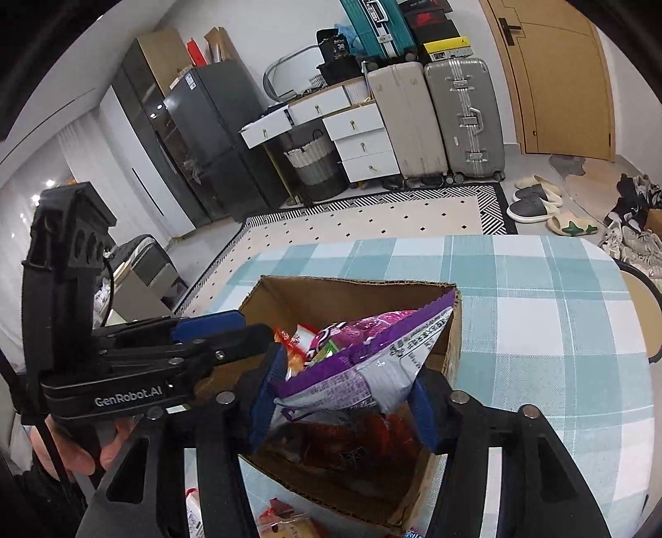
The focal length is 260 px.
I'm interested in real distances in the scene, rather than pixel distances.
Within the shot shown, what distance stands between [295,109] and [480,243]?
153.4 centimetres

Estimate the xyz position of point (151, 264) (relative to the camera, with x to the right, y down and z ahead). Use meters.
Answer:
(-1.353, -0.158, 1.431)

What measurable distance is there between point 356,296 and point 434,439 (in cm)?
14.6

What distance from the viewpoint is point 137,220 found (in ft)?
8.174

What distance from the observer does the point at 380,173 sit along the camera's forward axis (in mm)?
1512

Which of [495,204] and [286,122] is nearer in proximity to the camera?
[495,204]

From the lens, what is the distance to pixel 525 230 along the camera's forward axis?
851 millimetres

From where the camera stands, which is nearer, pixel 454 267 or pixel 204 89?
pixel 454 267

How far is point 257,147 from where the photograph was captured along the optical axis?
1763mm

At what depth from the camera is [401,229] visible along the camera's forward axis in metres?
1.198

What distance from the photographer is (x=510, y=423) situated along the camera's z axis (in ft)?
0.201

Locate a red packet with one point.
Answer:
[348,447]

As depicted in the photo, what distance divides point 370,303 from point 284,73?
218.5 cm

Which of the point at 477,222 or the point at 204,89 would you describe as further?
the point at 204,89

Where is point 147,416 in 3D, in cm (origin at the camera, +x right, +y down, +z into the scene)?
(-6.3, 4.2, 5.6)

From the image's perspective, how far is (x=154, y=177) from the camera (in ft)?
7.168

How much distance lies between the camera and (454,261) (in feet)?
1.008

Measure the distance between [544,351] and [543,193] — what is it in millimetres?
1164
